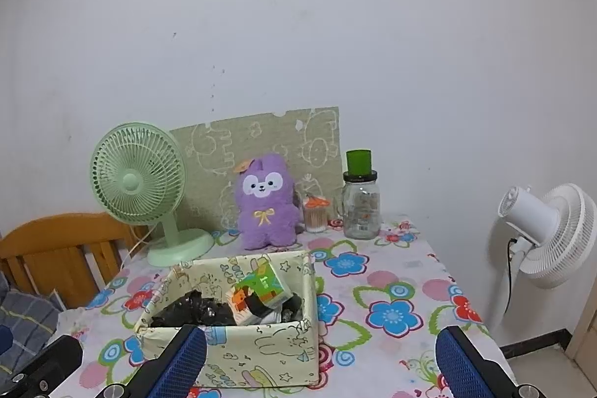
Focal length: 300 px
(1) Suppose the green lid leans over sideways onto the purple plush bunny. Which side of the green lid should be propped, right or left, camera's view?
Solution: left
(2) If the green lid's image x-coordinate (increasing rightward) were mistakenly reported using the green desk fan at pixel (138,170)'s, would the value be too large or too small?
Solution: too small
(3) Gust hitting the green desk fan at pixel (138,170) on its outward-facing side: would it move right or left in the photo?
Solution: right
